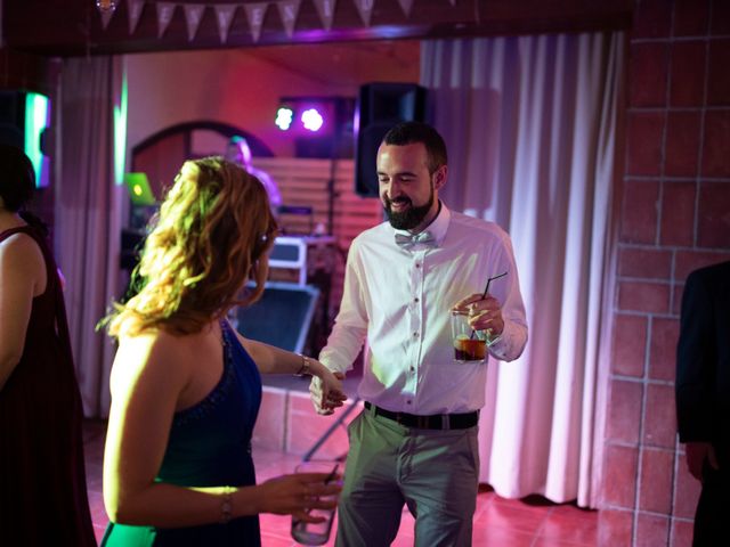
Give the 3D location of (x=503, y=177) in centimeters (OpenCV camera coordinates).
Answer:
(73, -51, 420)

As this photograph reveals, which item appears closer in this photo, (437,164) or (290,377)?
(437,164)

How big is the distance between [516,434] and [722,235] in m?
1.55

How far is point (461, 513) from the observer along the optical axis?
2.06 meters

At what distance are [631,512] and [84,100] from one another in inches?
161

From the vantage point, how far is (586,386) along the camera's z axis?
13.3 ft

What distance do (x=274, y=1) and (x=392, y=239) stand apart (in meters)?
2.43

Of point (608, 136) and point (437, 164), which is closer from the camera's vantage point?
point (437, 164)

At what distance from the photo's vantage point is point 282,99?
10.3m

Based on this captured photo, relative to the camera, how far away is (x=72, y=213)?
5301mm

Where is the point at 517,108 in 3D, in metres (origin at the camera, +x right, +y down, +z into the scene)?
(0.79, -0.86, 4.16)

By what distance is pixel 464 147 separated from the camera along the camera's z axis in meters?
4.26

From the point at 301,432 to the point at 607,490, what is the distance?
2052mm

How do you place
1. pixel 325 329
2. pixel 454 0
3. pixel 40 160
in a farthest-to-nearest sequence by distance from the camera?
pixel 325 329 → pixel 40 160 → pixel 454 0

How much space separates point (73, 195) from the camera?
5293 millimetres

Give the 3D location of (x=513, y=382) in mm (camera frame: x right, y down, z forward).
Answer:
(769, 563, 4137)

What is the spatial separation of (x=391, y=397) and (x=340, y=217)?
7.51m

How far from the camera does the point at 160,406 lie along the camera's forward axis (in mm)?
1241

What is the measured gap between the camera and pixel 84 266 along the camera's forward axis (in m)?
5.30

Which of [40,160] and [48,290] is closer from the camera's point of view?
[48,290]

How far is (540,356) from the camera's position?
13.6 feet

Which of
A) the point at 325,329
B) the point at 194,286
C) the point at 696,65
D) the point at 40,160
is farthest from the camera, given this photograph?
the point at 325,329

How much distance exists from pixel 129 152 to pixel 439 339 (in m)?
5.94
